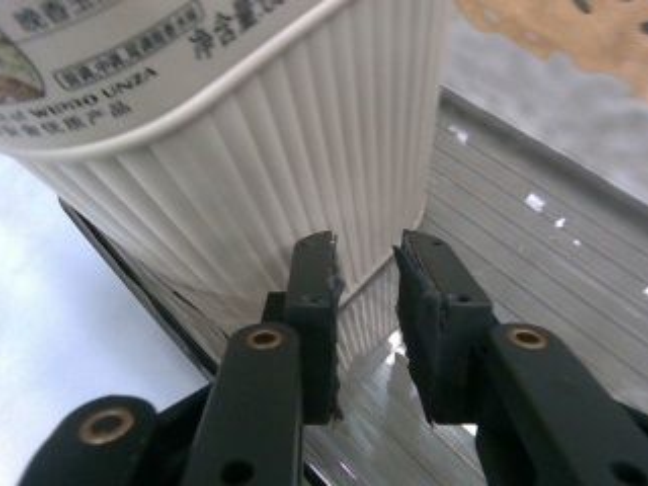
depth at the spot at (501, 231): 0.171 m.
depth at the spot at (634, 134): 0.153 m.
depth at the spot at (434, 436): 0.144 m.
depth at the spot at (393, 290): 0.167 m.
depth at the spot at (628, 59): 0.136 m.
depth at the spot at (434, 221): 0.177 m.
